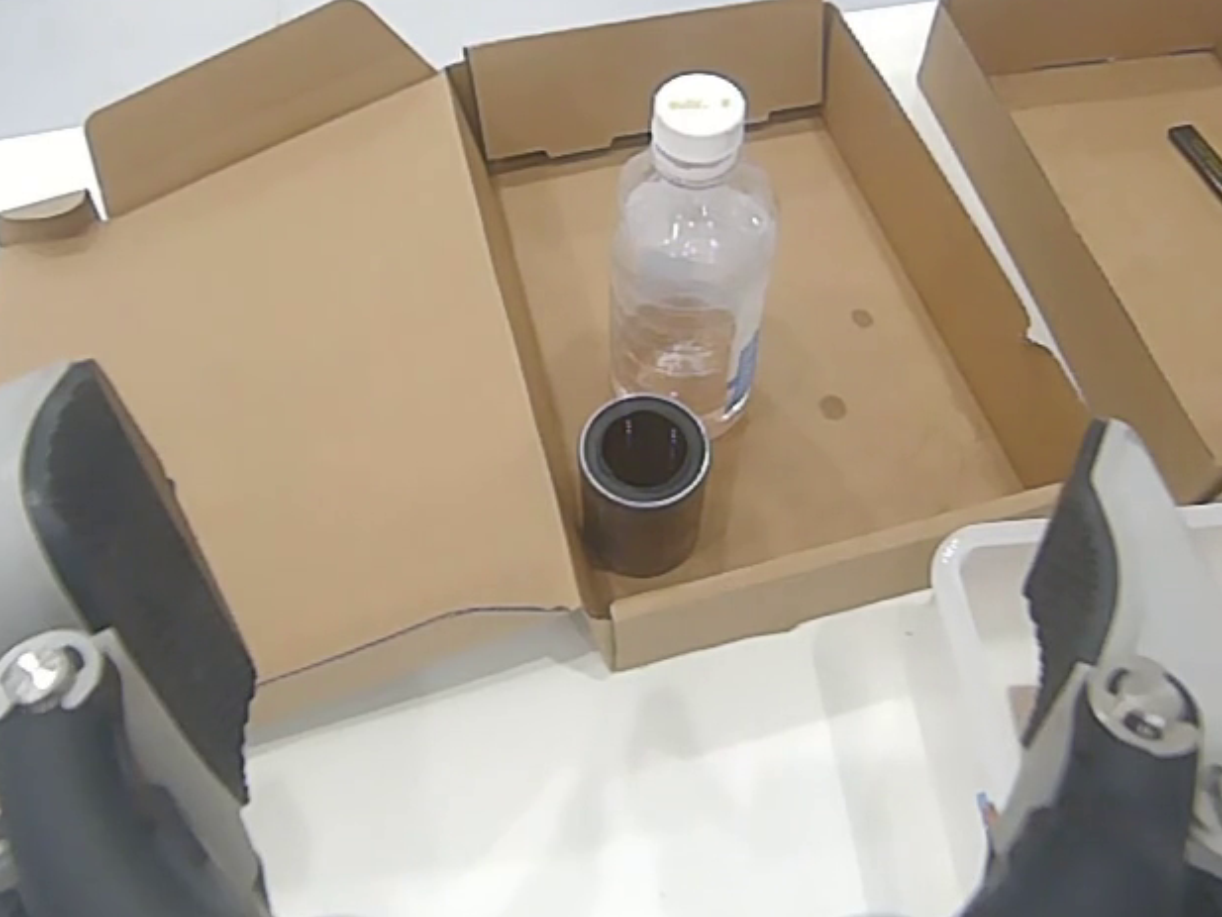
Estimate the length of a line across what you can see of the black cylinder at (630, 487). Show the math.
Actual size ≈ 4.7 cm
Opposite edges: (583, 487), (708, 487)
Apparent size = 708 − 583 = 125 px
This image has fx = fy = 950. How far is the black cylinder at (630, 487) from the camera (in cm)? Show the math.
Depth = focal length × actual size / apparent size = 950 × 4.7 / 125 = 35.7 cm
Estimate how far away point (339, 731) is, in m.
0.38
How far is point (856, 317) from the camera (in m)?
0.49
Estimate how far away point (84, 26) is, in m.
2.01
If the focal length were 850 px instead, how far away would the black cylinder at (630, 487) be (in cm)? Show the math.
Depth = focal length × actual size / apparent size = 850 × 4.7 / 125 = 32.0 cm
